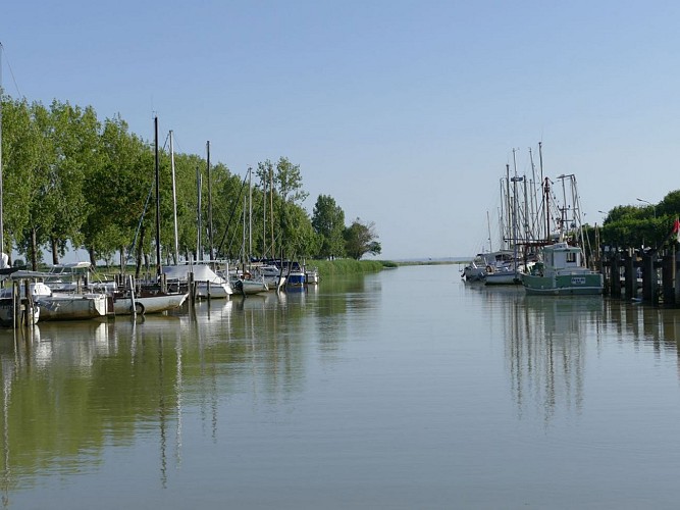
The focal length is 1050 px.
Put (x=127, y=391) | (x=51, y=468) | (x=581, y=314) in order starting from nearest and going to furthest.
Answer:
(x=51, y=468) < (x=127, y=391) < (x=581, y=314)

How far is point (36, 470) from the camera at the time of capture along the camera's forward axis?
49.3ft

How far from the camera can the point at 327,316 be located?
50.2 metres

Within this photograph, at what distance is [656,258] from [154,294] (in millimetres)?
25656

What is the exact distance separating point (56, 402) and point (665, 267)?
3614cm

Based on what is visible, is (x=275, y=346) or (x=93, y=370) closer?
(x=93, y=370)

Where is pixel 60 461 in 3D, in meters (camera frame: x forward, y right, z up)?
(15.68, -4.19, -3.09)

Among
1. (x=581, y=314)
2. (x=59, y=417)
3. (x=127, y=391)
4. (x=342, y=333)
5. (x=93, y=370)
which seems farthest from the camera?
(x=581, y=314)

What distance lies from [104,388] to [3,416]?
13.0 ft

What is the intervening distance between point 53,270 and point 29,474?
155 feet

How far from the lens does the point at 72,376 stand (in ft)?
85.7

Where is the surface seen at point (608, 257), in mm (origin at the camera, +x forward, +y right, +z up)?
(72688, 18630, -177)

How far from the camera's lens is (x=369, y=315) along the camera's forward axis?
5069 centimetres

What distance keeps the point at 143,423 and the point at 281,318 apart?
30.6 meters

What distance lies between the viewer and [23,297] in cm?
4578

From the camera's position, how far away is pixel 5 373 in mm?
27359

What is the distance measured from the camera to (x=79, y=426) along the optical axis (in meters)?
18.6

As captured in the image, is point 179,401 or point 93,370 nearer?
point 179,401

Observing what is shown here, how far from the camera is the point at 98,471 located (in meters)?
14.9

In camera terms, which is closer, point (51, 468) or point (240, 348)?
point (51, 468)

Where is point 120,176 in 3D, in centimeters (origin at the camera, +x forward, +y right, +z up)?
(7600, -1592, 567)

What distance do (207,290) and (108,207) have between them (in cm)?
1303

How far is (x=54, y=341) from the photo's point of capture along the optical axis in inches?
1455
